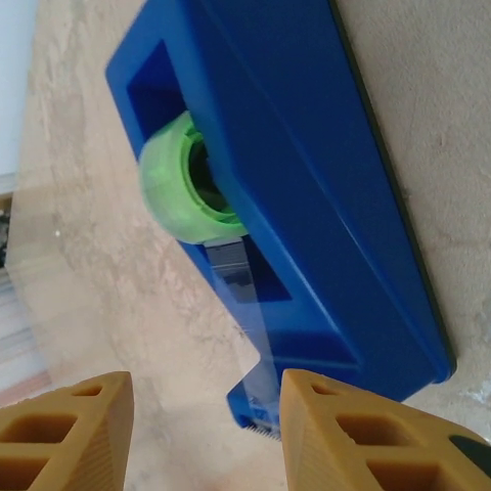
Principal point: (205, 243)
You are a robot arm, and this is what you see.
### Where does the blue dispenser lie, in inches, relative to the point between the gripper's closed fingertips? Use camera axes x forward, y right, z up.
(1.0, 1.2, 2.0)

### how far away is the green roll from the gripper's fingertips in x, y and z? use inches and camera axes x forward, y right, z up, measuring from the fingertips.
(0.8, -0.3, 2.1)

